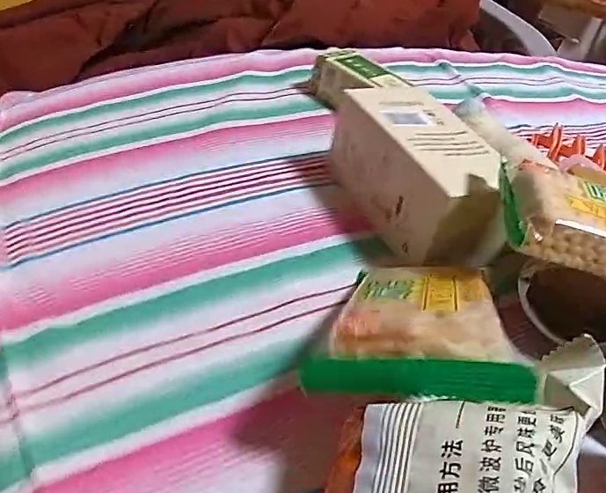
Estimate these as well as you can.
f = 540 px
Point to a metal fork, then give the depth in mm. Metal fork not visible
How far is the striped table at pixel (54, 312) to the surface at (460, 301), in mm? A rough figure will do. Digits only. 157
